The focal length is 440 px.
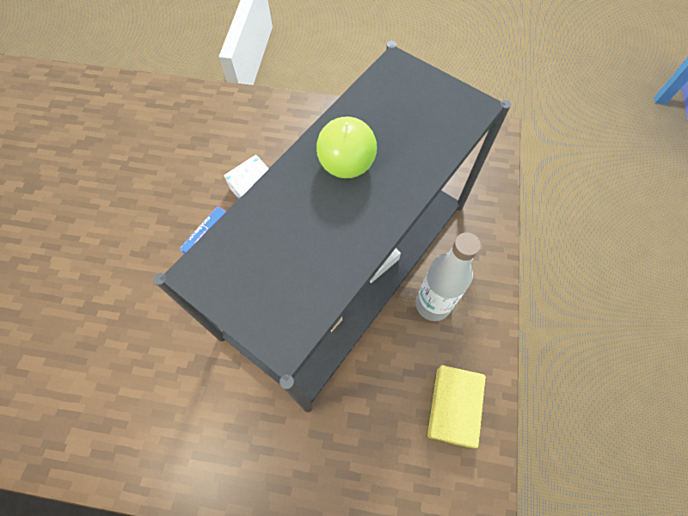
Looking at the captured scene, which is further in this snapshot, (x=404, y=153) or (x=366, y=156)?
(x=404, y=153)

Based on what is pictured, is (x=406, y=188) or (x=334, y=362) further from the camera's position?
(x=334, y=362)

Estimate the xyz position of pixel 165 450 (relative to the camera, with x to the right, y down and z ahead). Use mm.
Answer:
(-263, 284, 654)

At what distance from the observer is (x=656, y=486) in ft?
4.26

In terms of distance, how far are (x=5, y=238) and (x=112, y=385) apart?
35.7 cm

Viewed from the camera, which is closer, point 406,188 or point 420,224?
point 406,188

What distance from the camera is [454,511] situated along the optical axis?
620 millimetres

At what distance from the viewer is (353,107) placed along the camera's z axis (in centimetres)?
57.7

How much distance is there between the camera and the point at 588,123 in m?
1.85

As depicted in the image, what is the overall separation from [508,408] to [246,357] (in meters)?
0.41

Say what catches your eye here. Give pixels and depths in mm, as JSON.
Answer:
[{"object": "bottle", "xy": [447, 279], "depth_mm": 589}, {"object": "sponge", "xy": [457, 407], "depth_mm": 640}]

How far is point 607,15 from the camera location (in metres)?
2.11

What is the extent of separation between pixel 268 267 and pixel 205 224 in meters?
0.29

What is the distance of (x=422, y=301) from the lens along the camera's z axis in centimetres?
69.2

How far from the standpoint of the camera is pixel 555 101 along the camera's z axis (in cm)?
189.4

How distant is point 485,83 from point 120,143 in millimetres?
1590

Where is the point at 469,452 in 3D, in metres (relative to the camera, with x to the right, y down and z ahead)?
(0.185, 0.286, 0.650)

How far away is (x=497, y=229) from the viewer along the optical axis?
80.0cm
